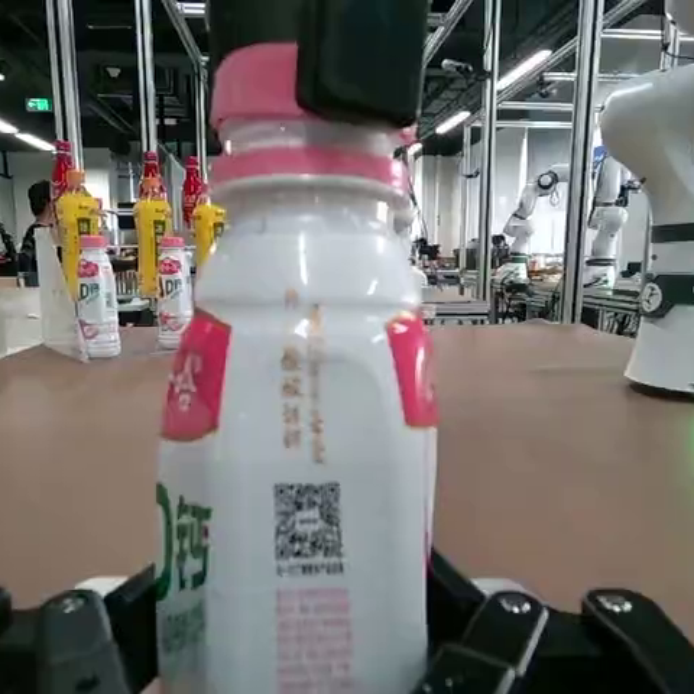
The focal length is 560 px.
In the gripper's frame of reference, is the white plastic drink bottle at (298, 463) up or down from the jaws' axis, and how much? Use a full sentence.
In the wrist camera image, the vertical offset of the white plastic drink bottle at (298, 463) from the gripper's pointing line is 0.040 m up.
